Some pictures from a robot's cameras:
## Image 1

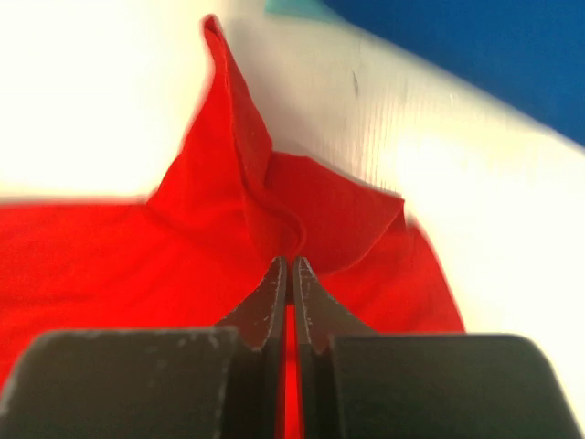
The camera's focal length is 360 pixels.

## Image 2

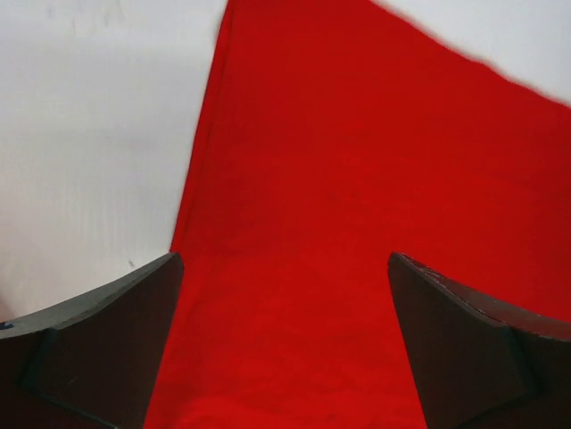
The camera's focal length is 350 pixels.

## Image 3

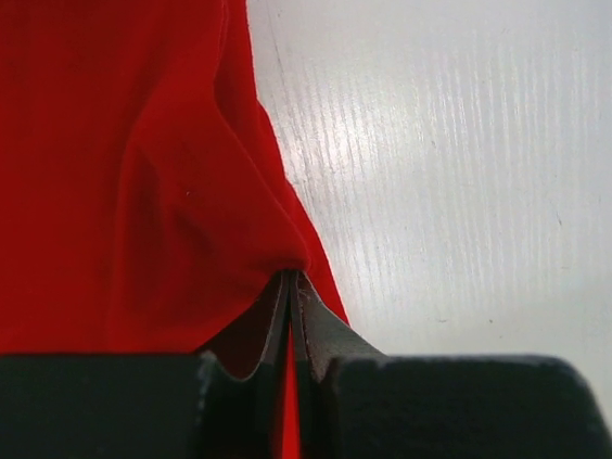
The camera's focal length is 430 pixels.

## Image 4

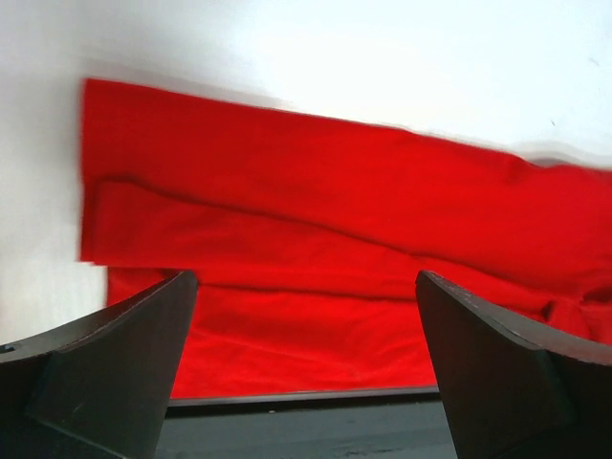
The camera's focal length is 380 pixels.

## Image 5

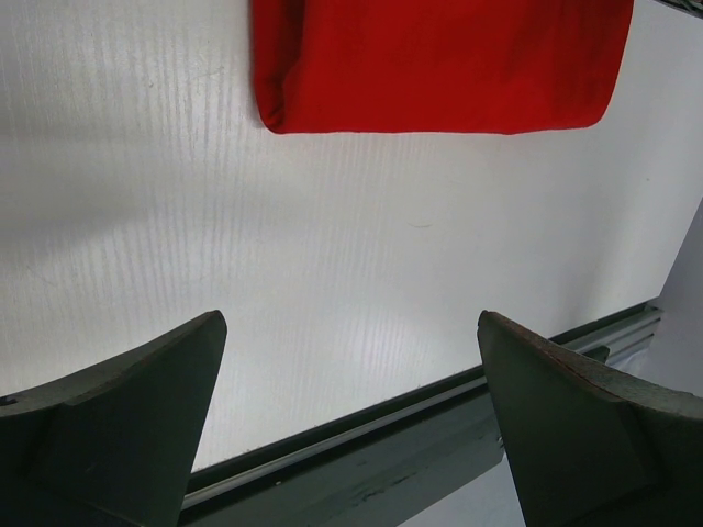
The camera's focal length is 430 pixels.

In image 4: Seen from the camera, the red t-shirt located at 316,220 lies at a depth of 23 cm.
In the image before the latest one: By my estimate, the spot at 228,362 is 27 cm from the camera.
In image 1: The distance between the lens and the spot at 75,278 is 28 cm.
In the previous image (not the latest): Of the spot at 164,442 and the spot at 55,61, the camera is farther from the spot at 164,442.
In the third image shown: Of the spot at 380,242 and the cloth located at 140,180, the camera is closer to the cloth located at 140,180.
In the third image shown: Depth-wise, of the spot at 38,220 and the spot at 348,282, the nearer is the spot at 38,220.
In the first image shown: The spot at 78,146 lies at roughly 28 cm from the camera.
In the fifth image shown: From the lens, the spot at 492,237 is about 34 cm away.
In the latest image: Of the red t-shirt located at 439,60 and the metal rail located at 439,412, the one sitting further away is the metal rail.
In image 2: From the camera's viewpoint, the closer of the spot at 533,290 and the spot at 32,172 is the spot at 32,172.
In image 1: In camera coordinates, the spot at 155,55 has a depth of 26 cm.
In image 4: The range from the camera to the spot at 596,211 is 28 cm.
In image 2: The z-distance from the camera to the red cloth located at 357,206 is 30 cm.
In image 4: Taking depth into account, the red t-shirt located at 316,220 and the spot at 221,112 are 8 cm apart.
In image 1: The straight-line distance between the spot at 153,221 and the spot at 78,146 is 9 cm.
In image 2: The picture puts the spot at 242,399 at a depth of 32 cm.
